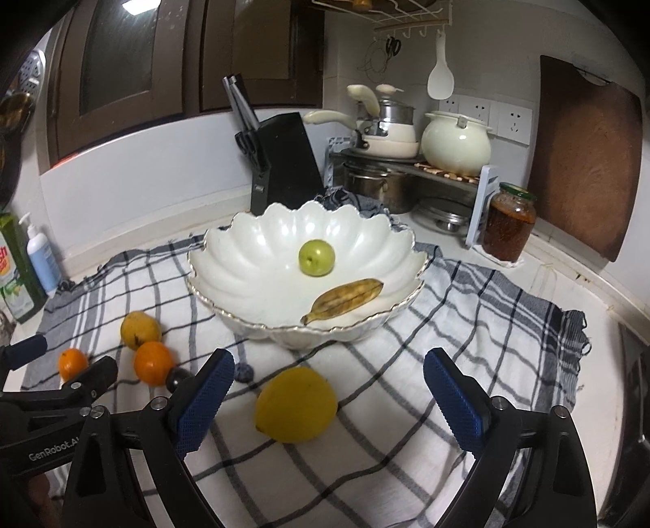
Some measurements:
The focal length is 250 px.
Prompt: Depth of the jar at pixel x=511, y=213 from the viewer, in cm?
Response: 35 centimetres.

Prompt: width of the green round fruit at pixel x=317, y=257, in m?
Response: 0.05 metres.

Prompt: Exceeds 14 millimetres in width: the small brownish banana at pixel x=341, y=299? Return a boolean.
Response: True

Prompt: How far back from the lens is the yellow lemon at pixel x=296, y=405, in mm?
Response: 150 millimetres.

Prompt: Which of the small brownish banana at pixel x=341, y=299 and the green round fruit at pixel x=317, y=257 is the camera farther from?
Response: The green round fruit.

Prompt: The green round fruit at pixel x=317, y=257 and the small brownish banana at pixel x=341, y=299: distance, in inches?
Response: 3 inches.

